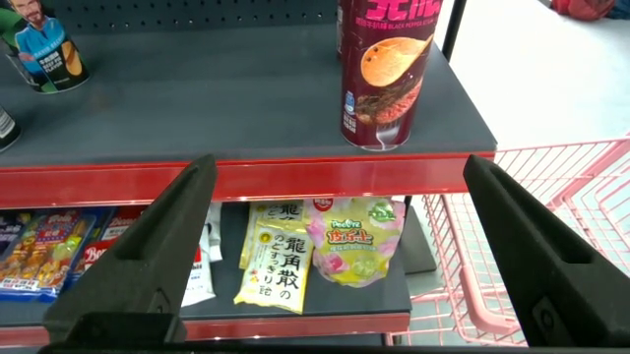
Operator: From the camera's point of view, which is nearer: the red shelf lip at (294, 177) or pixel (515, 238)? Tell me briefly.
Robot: Looks like pixel (515, 238).
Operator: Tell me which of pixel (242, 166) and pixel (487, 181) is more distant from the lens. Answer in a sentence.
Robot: Pixel (242, 166) is deeper.
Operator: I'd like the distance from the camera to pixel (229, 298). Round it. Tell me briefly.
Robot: Roughly 63 centimetres from the viewpoint.
